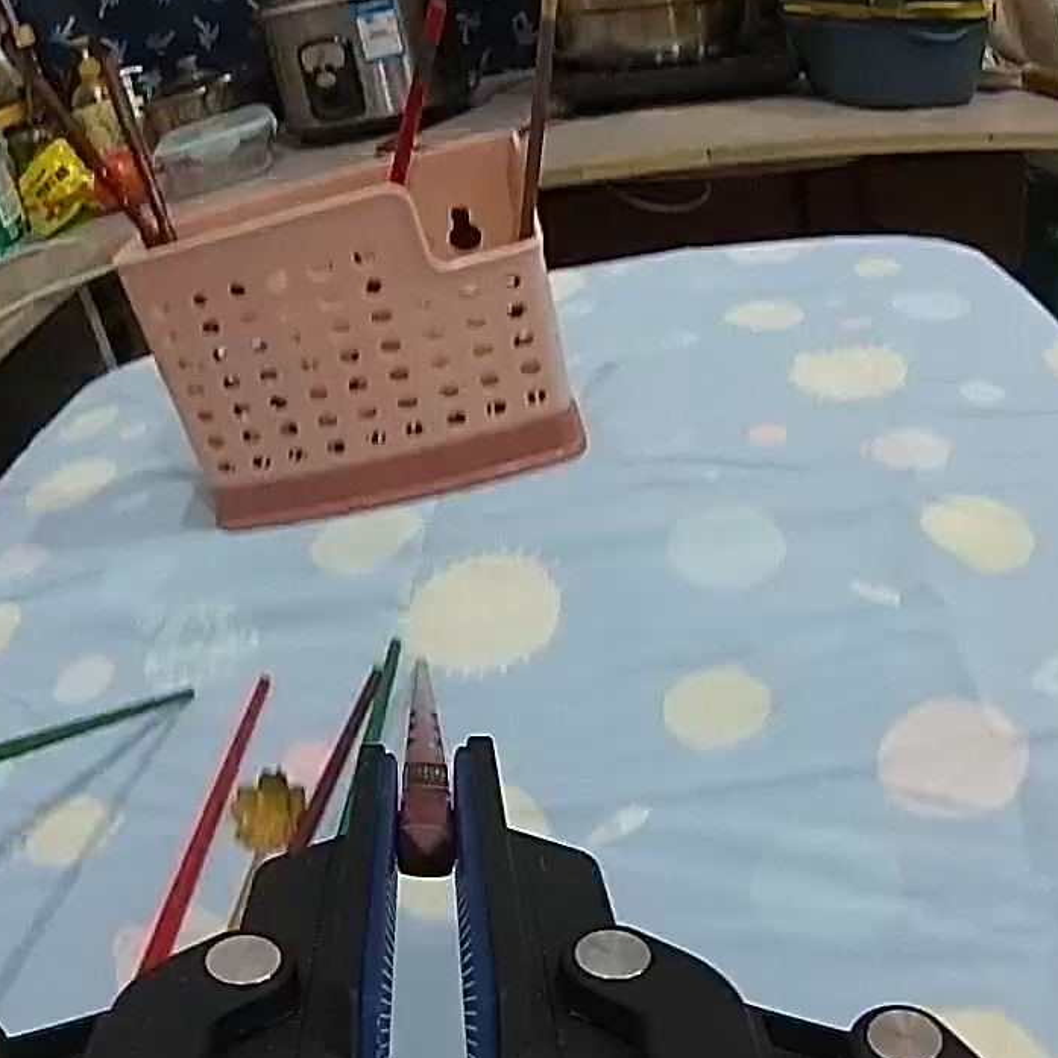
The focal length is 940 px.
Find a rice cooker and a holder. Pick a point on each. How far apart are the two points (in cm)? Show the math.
Rice cooker: pixel (355, 34), depth ≈ 99.7 cm
Holder: pixel (348, 345), depth ≈ 40.6 cm
Gap in the image plane ≈ 51.9 cm
Depth gap = 99.7 − 40.6 = 59.1 cm
Distance = √(gap in the image plane² + depth gap²) = √(51.9² + 59.1²) = 78.7 cm
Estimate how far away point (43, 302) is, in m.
0.729
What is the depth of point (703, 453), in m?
0.414
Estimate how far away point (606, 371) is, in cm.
50.5
